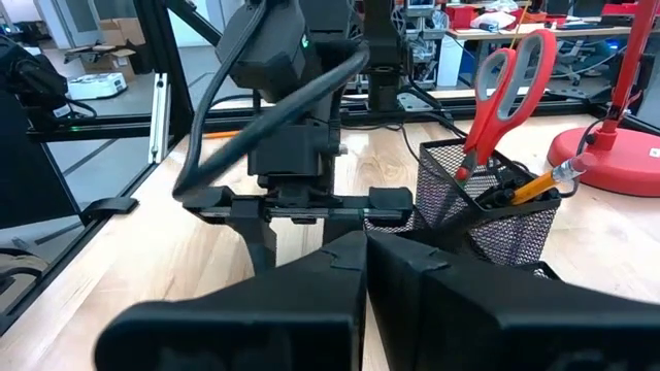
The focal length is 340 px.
depth at the orange pencil @ [537, 186]: 22.8 centimeters
the spot at pixel [47, 294] / the orange pencil @ [537, 186] distance: 40.8 centimeters
the spot at pixel [58, 123] ↔ the spot at pixel [178, 217] distance: 40.5 centimeters
the spot at pixel [47, 294] distance from lens: 29.1 centimeters
